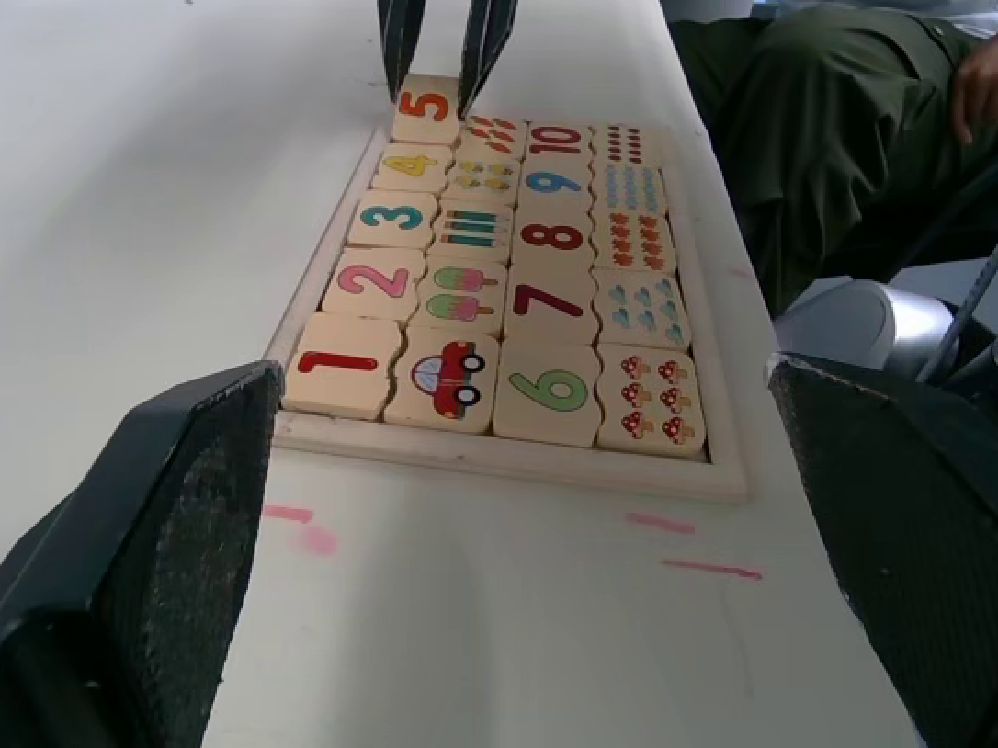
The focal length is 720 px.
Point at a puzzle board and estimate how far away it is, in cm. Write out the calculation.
Position in the image: (499, 315)
Edge pixels: (314, 257), (708, 308)
Apparent span = √((708 − 314)² + (308 − 257)²) = 397 px
True span ≈ 13.0 cm
Distance = focal length × true span ÷ apparent span = 720 × 13.0 ÷ 397 = 23.6 cm
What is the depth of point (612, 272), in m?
0.240
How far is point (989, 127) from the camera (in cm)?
84.0
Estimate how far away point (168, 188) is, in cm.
27.4
